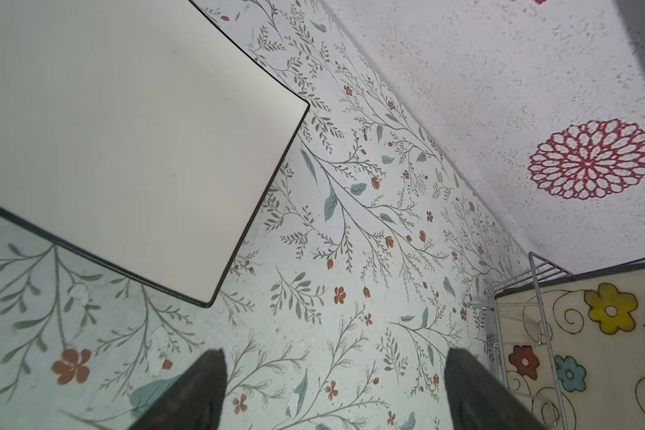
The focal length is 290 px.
1. I need the approach-axis distance from the fingertips to the white square plate located at 99,110.
14.7 cm
2. so is the white square plate located at 99,110 left of the tool tip or what
yes
